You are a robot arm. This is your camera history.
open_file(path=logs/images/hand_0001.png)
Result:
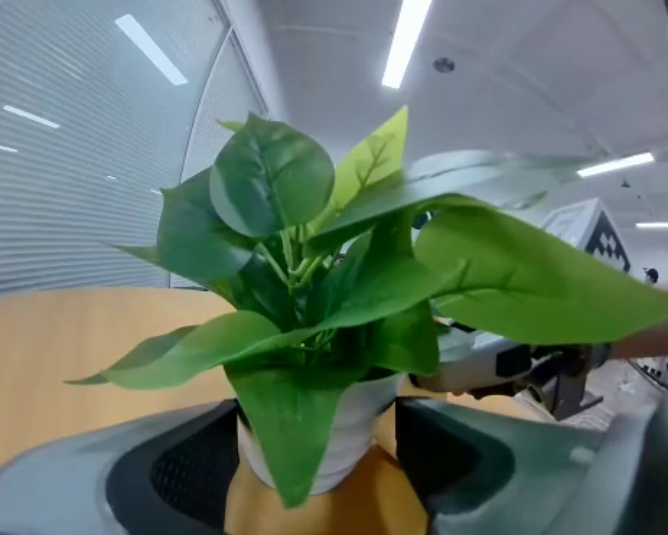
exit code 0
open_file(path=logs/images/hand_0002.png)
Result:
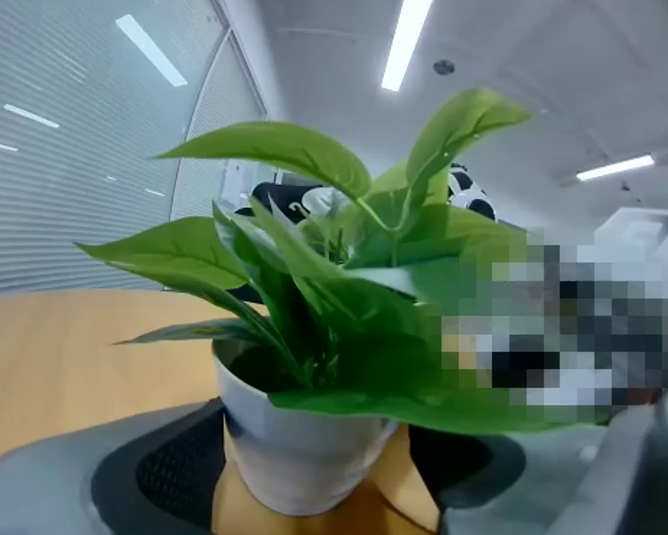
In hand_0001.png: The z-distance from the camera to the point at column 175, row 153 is 95.4 centimetres.
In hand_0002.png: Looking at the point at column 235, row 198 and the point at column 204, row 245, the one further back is the point at column 235, row 198.
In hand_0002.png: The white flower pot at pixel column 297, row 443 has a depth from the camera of 5.6 centimetres.
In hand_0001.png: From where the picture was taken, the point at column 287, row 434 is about 5.8 centimetres away.
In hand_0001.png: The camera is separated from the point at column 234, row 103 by 145.6 centimetres.
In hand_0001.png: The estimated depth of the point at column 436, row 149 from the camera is 323.5 centimetres.
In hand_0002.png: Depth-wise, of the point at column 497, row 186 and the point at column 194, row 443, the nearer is the point at column 194, row 443.
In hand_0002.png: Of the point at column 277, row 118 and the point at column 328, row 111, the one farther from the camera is the point at column 328, row 111.
